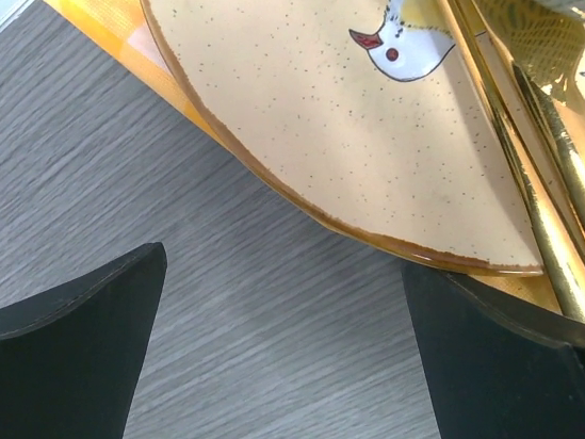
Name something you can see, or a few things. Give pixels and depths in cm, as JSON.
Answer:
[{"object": "plate", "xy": [321, 92], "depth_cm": 10.7}]

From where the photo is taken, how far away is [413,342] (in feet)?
0.515

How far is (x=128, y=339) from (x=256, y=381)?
7.2 centimetres

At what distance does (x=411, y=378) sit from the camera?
160 mm

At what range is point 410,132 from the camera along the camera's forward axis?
0.349ft

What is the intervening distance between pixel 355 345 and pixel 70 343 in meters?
0.105

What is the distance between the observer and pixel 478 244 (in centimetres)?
10.7

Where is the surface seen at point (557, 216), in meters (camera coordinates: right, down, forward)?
(0.066, -0.001, 0.103)

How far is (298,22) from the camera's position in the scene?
10.7 centimetres

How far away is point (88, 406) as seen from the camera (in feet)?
0.317

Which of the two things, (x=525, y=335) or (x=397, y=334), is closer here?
(x=525, y=335)

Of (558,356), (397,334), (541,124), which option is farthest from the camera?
(397,334)

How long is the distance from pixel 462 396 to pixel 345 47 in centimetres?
9.1

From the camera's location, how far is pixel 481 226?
0.107 metres

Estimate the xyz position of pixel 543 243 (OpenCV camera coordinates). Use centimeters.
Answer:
(6.3, 0.6, 10.4)

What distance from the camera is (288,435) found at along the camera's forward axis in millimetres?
176

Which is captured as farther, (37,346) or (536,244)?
(536,244)
